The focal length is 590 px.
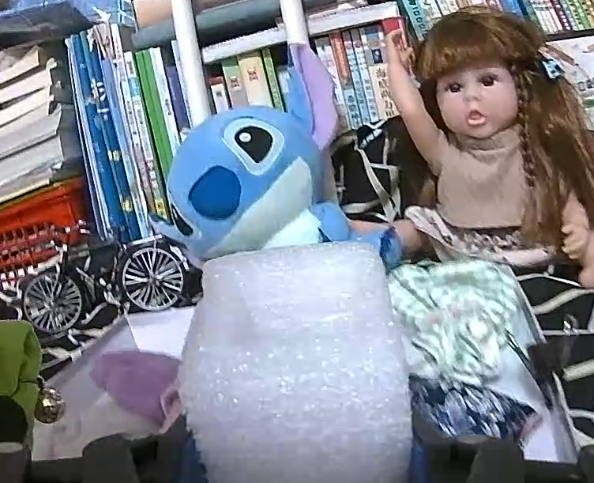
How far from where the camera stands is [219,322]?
5.29 inches

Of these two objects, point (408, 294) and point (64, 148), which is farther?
point (64, 148)

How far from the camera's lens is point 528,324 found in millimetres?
317

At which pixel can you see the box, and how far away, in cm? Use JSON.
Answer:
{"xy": [144, 333], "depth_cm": 46.6}

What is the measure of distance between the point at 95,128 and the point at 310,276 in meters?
0.522

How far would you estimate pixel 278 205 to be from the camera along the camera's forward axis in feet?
1.595

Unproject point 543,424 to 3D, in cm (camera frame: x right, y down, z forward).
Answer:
(11.9, 8.7, 25.7)

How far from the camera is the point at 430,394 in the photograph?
9.87 inches

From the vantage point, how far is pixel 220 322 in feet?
0.441

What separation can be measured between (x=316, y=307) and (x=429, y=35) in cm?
38.5

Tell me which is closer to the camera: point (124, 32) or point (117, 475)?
point (117, 475)

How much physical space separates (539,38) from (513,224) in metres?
0.158

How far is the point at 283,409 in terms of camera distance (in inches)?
4.59

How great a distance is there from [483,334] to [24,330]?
0.224 meters

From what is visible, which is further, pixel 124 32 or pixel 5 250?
pixel 5 250

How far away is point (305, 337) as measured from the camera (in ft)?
0.419

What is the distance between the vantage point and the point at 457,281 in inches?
12.68

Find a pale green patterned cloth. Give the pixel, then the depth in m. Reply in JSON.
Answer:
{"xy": [456, 317], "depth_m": 0.316}

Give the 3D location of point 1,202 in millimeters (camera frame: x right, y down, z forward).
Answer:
(-326, -46, 594)

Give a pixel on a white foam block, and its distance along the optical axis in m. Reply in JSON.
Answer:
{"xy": [295, 390], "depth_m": 0.118}

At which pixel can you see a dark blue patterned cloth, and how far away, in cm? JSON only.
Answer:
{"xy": [468, 409], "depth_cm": 24.4}
